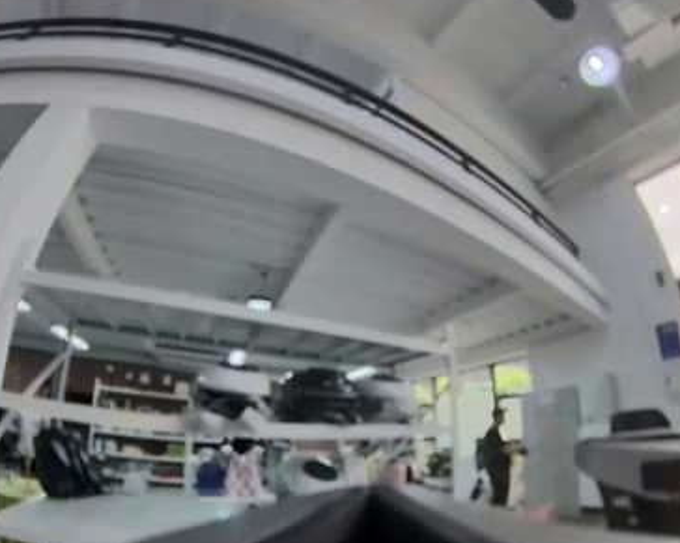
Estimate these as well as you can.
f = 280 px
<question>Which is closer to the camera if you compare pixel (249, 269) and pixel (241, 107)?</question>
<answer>pixel (241, 107)</answer>
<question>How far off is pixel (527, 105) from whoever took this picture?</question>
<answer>12.9 feet</answer>
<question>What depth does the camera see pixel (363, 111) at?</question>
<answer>7.3 feet</answer>
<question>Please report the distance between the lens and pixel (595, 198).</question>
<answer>11.7 feet</answer>
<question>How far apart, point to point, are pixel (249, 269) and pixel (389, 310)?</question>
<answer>5.7 feet</answer>
